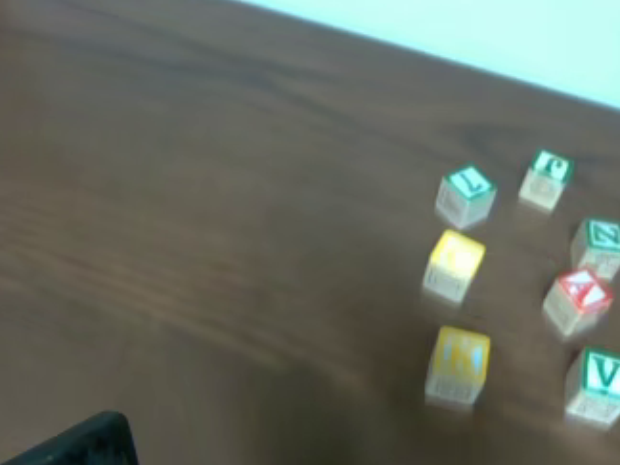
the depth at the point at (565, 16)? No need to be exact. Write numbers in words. five hundred ten millimetres
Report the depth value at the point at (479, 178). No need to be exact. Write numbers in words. four hundred thirty-seven millimetres
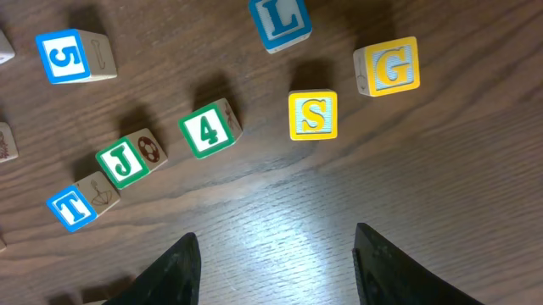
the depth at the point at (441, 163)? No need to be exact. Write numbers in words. two hundred six millimetres
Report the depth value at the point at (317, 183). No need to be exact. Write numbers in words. two hundred seventeen millimetres
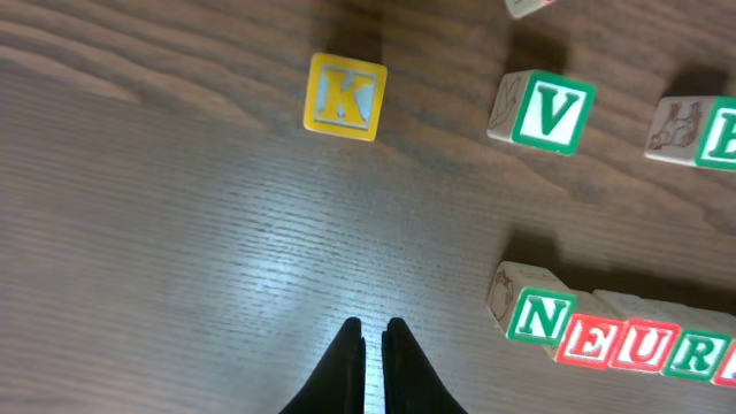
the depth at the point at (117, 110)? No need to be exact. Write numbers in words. one hundred seventy-five millimetres
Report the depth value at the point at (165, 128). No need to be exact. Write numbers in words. one hundred seventy-eight millimetres
